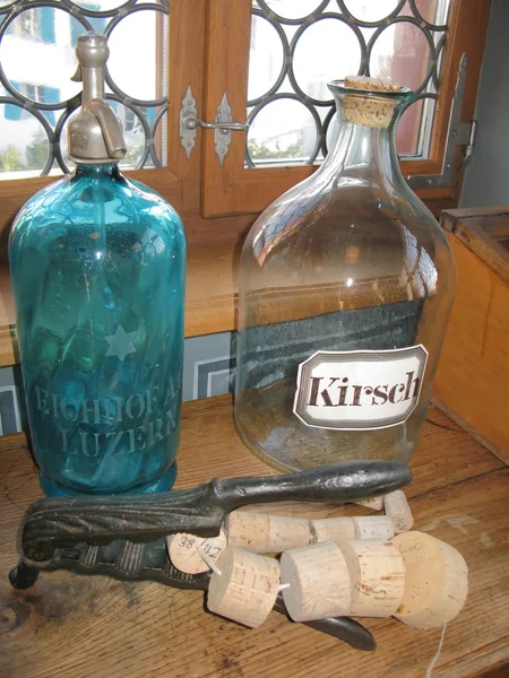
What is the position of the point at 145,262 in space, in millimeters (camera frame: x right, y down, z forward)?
(-75, -52, 466)

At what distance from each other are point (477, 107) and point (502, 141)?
6cm

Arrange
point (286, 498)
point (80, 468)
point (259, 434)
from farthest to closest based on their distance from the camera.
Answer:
point (259, 434), point (80, 468), point (286, 498)

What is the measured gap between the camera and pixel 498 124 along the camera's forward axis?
0.95 m

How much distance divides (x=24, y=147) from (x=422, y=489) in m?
0.53

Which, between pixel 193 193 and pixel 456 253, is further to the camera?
pixel 193 193

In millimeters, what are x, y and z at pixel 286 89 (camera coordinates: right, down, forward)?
(40, -308, 842)

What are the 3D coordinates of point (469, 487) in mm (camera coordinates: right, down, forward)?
(182, 125, 574)

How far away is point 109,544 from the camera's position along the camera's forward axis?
442 mm

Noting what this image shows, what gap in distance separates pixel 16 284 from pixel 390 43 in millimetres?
646

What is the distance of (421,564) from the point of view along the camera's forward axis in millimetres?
438

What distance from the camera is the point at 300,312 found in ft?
2.09

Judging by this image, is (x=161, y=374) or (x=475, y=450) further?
(x=475, y=450)

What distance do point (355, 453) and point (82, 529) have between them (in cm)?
26

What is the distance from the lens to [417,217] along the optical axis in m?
0.55

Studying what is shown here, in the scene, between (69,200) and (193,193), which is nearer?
(69,200)

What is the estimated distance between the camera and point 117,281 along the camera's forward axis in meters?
0.47

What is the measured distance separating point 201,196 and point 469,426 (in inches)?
15.9

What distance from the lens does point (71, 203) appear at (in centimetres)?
45

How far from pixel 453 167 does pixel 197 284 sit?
0.45 meters

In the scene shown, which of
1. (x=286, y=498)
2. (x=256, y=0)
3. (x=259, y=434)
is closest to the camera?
(x=286, y=498)

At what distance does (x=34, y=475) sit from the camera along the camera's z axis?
0.57 metres

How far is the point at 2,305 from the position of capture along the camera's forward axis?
67cm
